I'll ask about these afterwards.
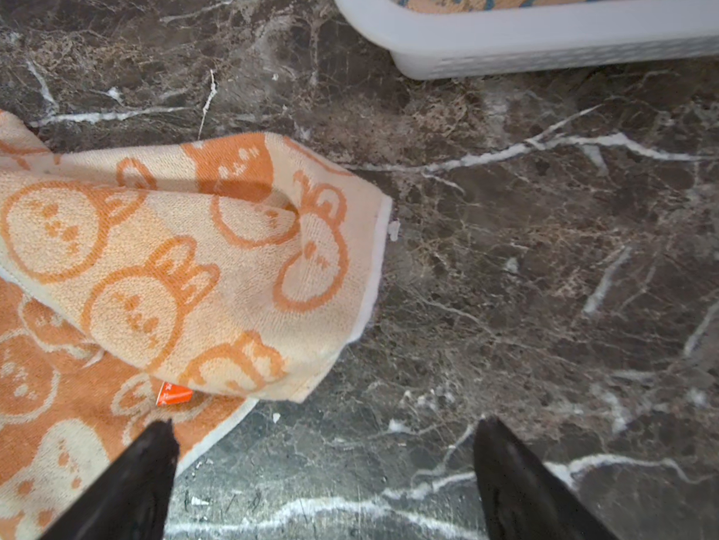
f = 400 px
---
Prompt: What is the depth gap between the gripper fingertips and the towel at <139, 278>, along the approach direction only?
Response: Roughly 10.3 cm ahead of the tips.

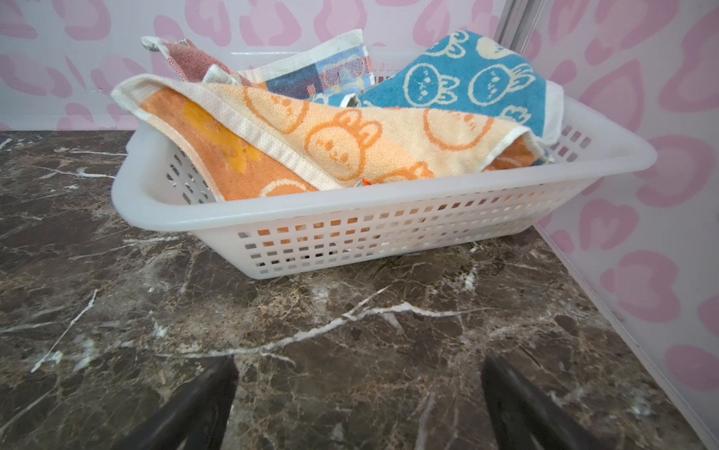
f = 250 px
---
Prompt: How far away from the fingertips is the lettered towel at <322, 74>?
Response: Distance is 30.1 cm.

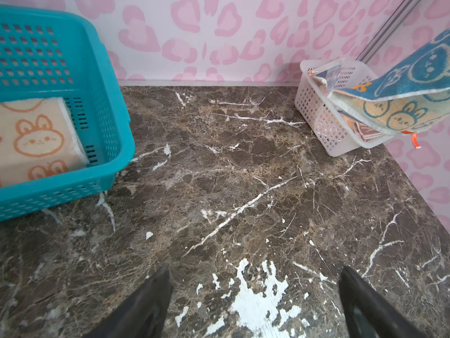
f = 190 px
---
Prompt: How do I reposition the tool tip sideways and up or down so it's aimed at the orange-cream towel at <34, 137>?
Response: Shift 30.2 cm to the left and 0.6 cm up.

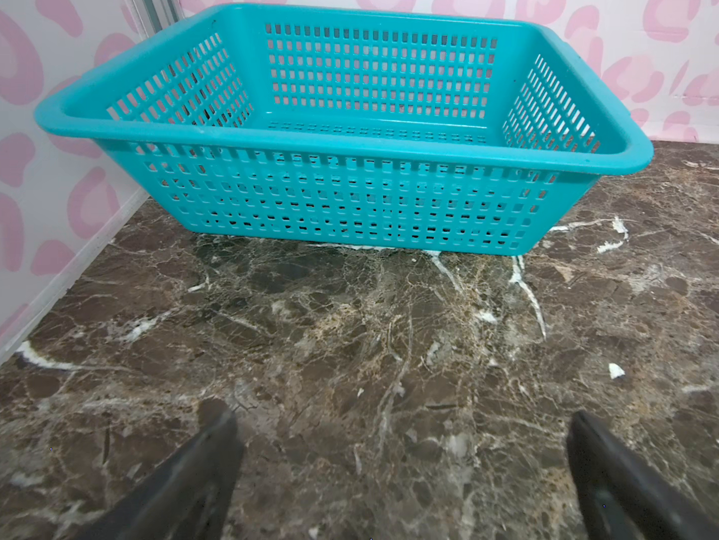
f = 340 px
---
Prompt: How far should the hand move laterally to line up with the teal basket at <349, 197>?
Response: It comes to 3.0 cm to the left.

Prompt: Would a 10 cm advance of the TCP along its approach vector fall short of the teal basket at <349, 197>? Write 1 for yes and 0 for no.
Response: 1

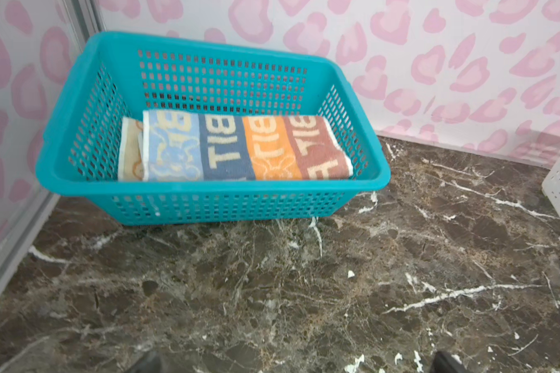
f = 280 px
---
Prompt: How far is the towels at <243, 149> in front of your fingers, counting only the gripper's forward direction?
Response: About 31.9 cm, forward only.

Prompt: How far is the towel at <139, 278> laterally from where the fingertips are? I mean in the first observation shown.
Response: Looks like 8.9 cm to the left.

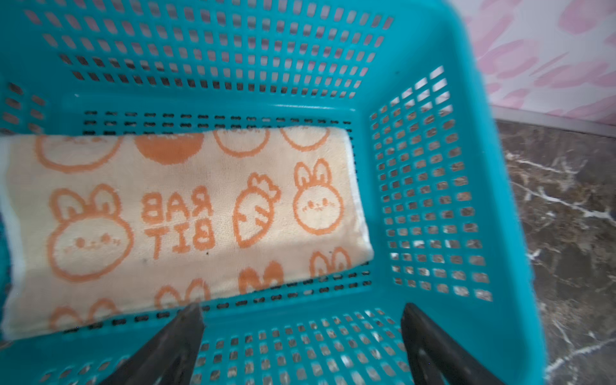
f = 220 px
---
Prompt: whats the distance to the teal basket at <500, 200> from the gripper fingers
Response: 14.4 cm away.

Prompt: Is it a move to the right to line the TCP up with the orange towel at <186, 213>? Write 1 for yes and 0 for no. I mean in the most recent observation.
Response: 0

